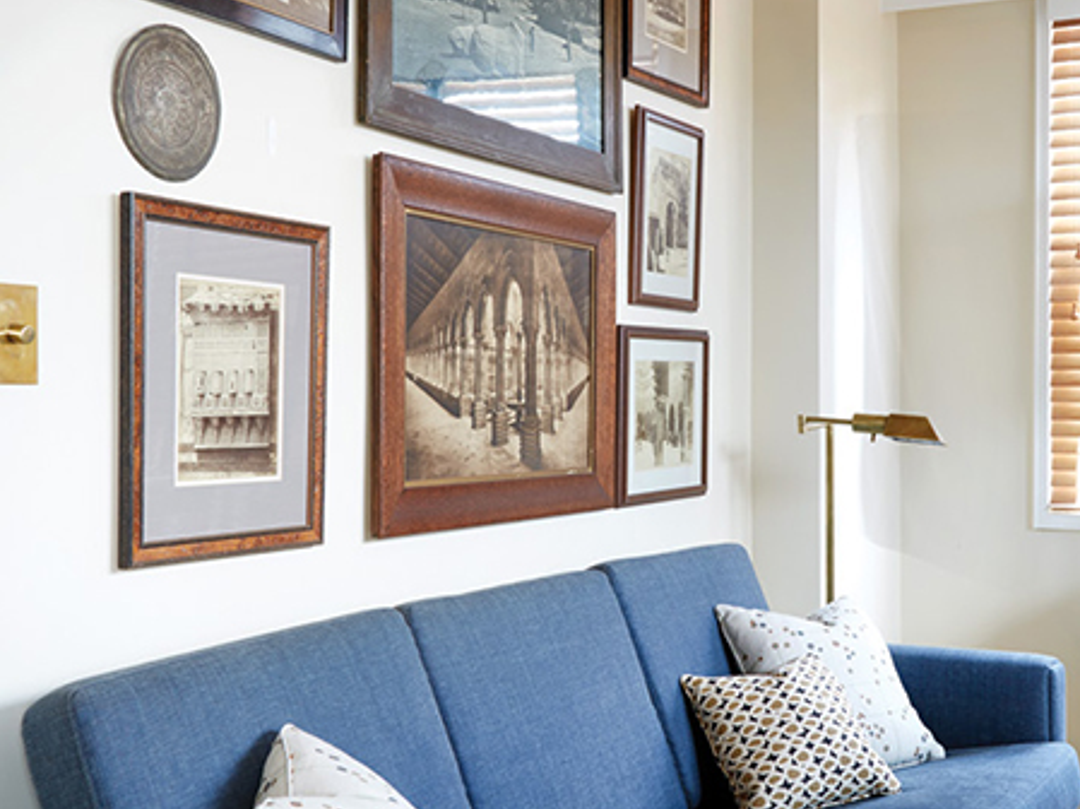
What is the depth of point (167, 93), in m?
2.205
